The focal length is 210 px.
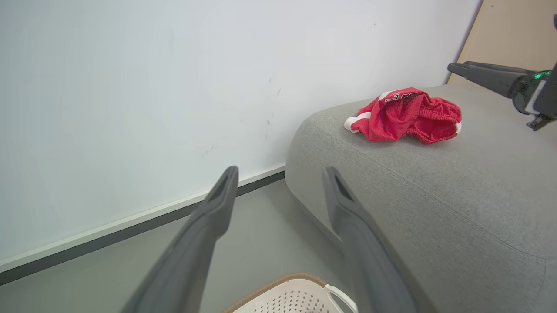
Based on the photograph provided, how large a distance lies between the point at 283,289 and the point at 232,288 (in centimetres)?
16.1

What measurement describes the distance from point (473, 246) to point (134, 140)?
0.650 m

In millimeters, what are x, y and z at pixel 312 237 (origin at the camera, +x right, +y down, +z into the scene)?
(97, 210, 616)

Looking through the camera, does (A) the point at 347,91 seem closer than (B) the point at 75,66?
No

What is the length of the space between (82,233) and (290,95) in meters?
0.658

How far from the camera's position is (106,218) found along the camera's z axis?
0.506 metres

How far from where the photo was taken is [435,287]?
13.14 inches

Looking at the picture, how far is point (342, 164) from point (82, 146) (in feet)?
1.752

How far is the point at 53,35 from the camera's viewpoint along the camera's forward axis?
1.010ft

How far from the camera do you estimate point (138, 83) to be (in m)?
0.409

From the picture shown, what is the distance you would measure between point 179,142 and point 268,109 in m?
0.264

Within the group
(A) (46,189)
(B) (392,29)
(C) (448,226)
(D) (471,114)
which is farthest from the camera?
(B) (392,29)

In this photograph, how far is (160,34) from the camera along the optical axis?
0.390 m

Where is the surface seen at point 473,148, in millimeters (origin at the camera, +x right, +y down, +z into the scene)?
(383, -35, 402)

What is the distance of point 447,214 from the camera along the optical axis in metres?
0.319

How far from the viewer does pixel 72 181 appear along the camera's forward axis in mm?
425

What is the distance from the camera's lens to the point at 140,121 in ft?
1.462

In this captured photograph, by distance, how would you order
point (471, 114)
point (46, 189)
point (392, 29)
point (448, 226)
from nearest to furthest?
point (448, 226) < point (46, 189) < point (471, 114) < point (392, 29)

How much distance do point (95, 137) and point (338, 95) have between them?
0.712m

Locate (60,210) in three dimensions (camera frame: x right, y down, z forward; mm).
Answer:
(-483, 98, 436)

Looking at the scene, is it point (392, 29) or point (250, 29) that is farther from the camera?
point (392, 29)

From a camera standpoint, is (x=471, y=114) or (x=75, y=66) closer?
(x=75, y=66)

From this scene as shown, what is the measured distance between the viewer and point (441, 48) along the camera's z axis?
1.014 meters
